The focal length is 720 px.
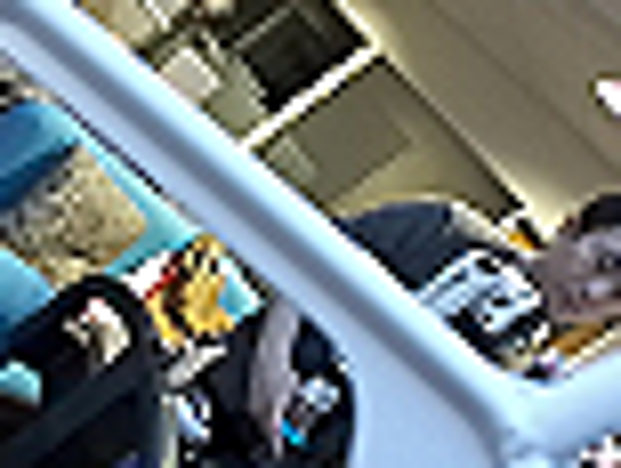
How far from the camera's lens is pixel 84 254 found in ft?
6.170

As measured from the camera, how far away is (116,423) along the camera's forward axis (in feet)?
2.583

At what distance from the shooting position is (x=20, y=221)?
68.71 inches

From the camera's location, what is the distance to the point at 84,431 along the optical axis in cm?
78.4

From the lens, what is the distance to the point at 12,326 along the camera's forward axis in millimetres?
1012

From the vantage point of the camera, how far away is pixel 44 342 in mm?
1008

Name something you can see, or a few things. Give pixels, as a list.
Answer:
- hanger (439, 415)
- person (592, 270)

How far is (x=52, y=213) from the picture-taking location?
1.782m

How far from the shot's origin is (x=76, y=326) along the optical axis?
39.80 inches
